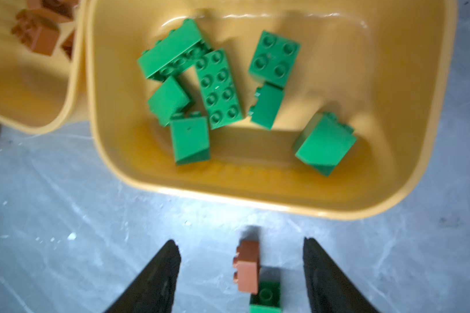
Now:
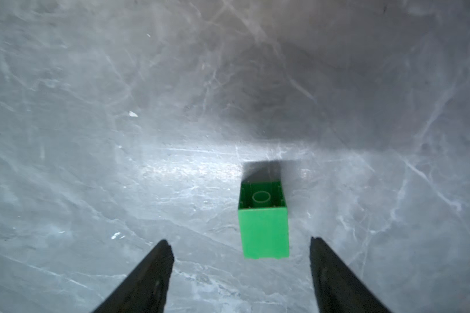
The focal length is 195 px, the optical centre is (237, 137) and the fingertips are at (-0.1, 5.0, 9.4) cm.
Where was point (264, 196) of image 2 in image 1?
[267, 295]
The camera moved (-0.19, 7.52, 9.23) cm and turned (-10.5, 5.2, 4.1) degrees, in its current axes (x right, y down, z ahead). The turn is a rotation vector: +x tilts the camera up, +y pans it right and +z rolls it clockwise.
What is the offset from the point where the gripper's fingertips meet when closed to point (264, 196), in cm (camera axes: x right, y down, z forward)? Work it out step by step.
Same point in image 1: (267, 295)
Lens distortion: small, but non-square pixels can throw off triangulation
Depth by eye ≈ 14.0 cm
Right of the camera ≈ 2.0 cm
Down from the camera ≈ 4.0 cm
Offset = (right, down, depth) - fingertips = (2.0, 4.0, 14.0) - (-0.1, 5.0, 9.4) = (2.1, -1.0, 4.6) cm
Would closing now pinch that exact spot? no
